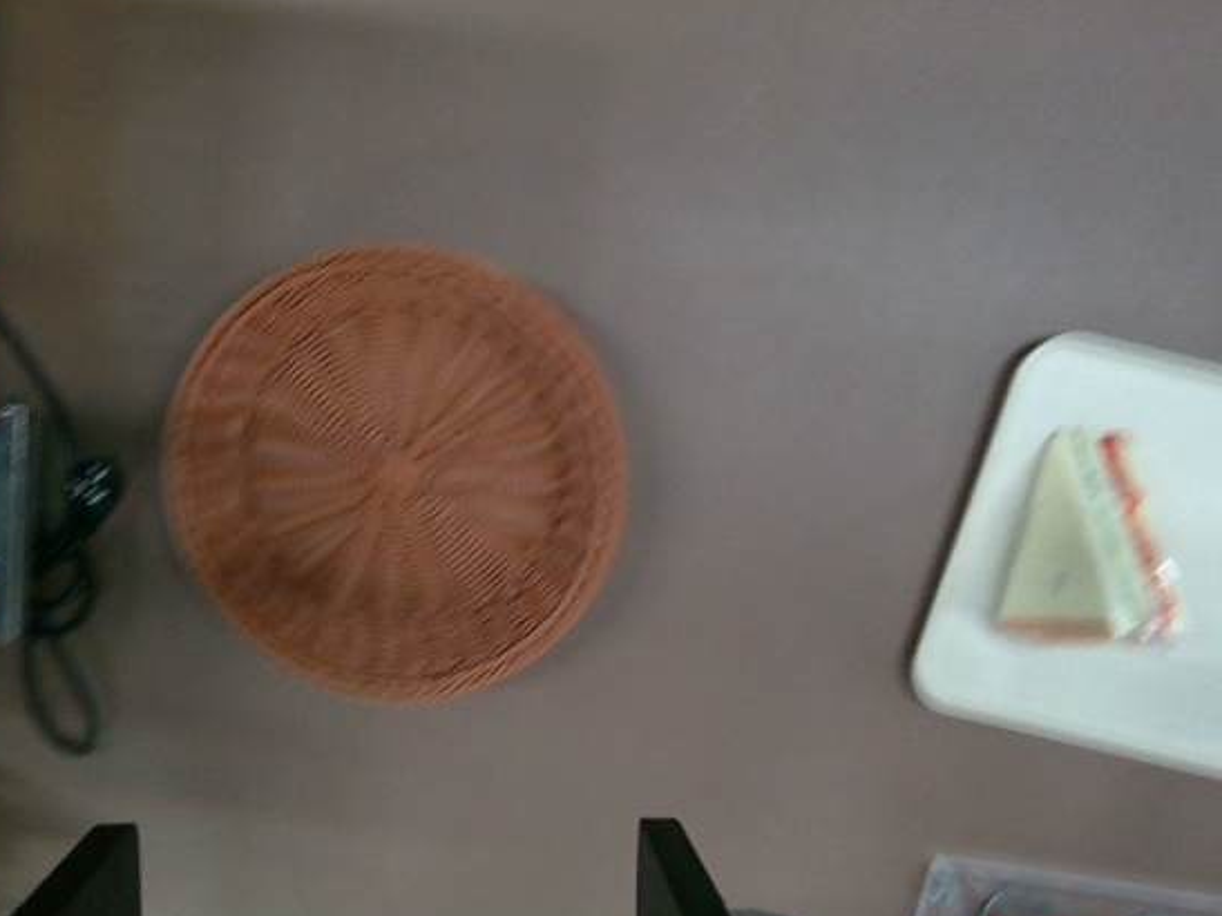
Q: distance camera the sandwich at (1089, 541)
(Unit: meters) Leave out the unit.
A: 0.531
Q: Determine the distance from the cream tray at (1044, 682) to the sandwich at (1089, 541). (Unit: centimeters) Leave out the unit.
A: 12.6
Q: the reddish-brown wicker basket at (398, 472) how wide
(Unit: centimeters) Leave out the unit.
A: 29.3
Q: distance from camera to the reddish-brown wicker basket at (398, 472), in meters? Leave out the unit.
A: 0.581
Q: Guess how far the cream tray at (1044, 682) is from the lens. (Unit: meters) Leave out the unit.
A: 0.602
